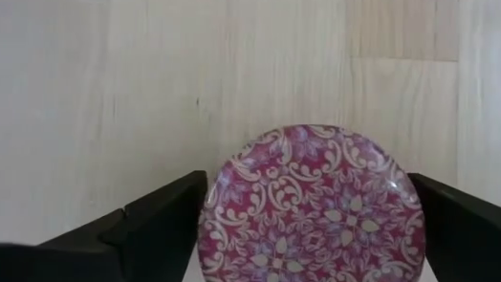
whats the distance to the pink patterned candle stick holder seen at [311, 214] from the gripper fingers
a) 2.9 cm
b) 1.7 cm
a) 2.9 cm
